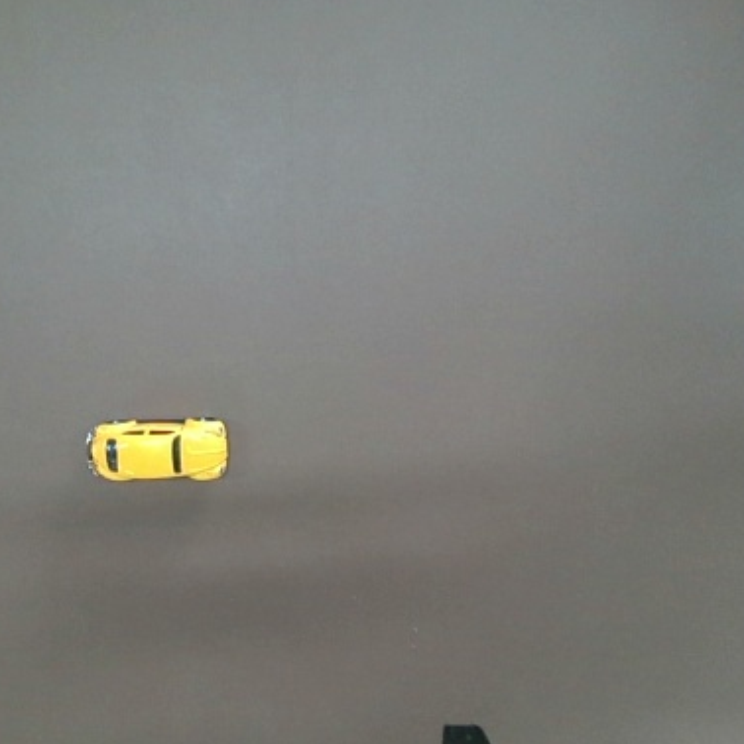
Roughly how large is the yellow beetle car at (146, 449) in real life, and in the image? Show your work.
True size: about 10.8 cm
Edges: (87, 451), (227, 448)
Size in the image = sqrt((227 - 87)^2 + (451 - 448)^2) = 140 px
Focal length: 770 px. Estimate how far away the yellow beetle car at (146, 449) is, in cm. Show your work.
Distance from the camera = focal length * true size / size in the image = 770 * 10.8 / 140 = 59.4 cm
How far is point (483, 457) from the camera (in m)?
0.626
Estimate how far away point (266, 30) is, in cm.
55.8
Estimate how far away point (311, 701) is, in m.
0.663
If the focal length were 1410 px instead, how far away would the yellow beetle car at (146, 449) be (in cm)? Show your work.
Distance from the camera = focal length * true size / size in the image = 1410 * 10.8 / 140 = 108.8 cm
